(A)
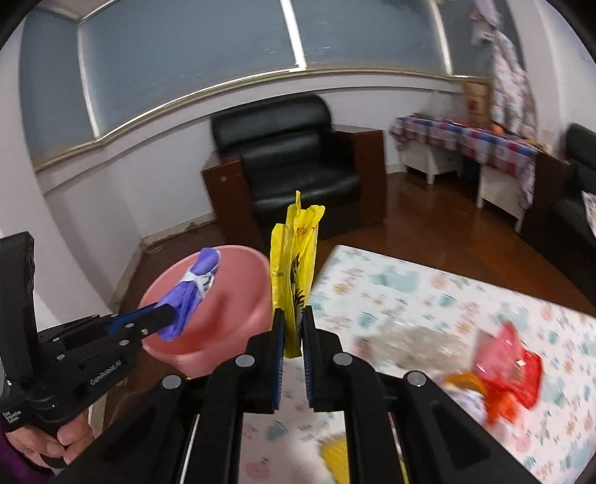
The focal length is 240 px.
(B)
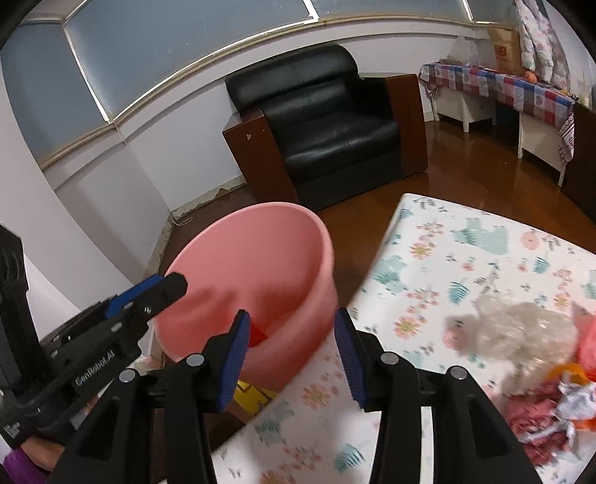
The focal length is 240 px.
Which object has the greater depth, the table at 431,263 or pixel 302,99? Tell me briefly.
Farther: pixel 302,99

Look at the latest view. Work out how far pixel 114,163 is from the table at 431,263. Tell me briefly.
Looks like 1.707 m.

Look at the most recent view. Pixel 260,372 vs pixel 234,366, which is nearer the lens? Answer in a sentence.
Pixel 234,366 is nearer the lens.

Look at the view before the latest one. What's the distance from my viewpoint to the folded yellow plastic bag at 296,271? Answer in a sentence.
It's roughly 0.126 m from the lens.

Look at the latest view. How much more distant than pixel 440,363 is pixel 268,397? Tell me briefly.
About 0.201 m.

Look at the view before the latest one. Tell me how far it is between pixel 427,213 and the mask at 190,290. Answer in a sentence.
I get 1.503 m.

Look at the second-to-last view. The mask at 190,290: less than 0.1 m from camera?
nope

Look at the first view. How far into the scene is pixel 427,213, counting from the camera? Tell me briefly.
Around 1.357 m.

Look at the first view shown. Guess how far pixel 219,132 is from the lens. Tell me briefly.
Estimated at 1.333 m.

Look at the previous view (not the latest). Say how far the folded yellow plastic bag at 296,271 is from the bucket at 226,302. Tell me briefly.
0.347 m

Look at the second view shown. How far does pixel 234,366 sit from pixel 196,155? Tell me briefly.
Best guess: 1.737 m.

